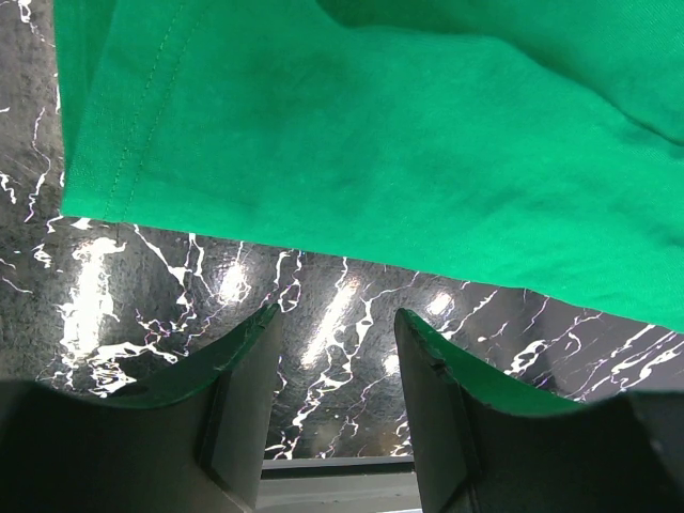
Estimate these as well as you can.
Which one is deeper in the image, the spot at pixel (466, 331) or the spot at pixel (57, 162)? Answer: spot at pixel (466, 331)
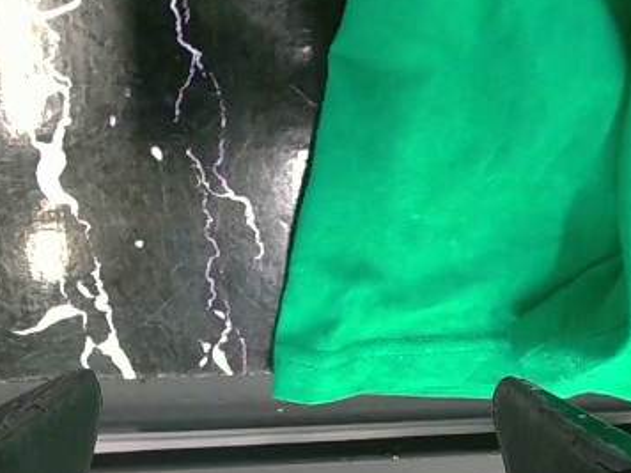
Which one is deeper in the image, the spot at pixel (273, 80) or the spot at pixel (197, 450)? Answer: spot at pixel (197, 450)
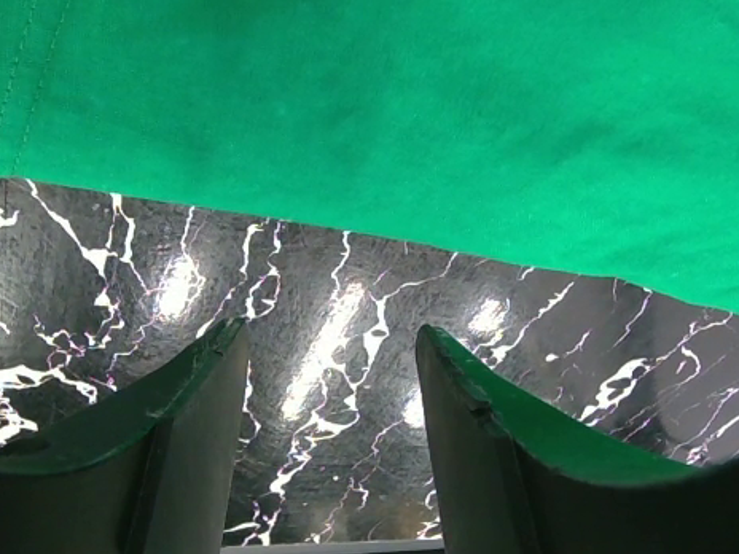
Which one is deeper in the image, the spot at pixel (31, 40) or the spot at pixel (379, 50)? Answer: spot at pixel (379, 50)
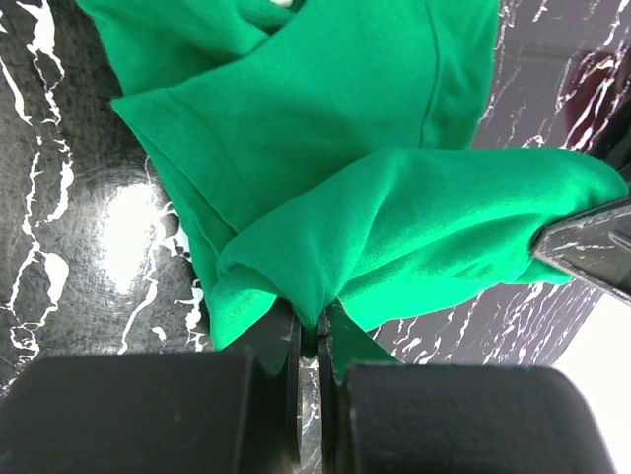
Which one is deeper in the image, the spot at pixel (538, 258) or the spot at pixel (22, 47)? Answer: spot at pixel (538, 258)
